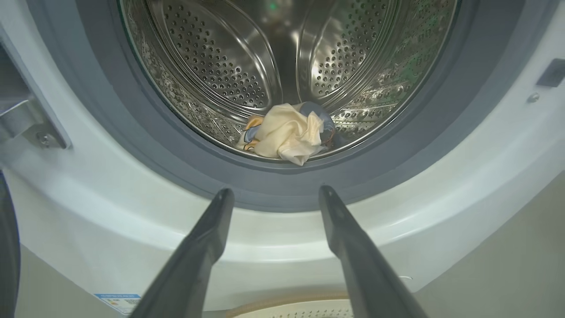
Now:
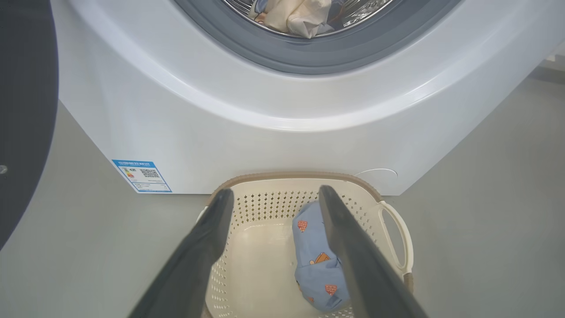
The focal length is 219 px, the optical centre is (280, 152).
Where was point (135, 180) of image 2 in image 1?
[119, 306]
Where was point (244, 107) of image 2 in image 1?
[235, 242]
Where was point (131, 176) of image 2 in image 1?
[115, 304]
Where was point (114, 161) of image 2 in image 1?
[96, 295]
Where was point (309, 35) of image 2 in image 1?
[301, 163]
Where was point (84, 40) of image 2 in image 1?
[59, 210]
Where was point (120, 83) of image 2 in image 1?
[99, 239]
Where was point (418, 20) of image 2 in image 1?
[414, 159]
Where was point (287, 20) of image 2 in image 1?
[277, 151]
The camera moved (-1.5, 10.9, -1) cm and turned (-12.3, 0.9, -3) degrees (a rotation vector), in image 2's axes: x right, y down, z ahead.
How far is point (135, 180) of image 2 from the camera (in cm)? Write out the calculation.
Same point in image 1: (119, 306)
Lens distortion: too large to triangulate
Depth by eye ≈ 38.6 cm
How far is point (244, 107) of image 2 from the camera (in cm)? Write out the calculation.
Same point in image 1: (235, 242)
Lens distortion: small
Corrected for the turn = (235, 242) rotated by (12.3, -0.9, 3) degrees = (231, 189)
Disparity in y = 189 − 107 = 82 px
Pixels from centre = 189 − 152 = 37 px
Depth = (focal length × move down − pixels from centre × move ahead) / disparity = (219 × 10.9 − 37 × (-1)) / 82 = (2387.1 − (-37)) / 82 = 2424.1 / 82 = 29.6 cm
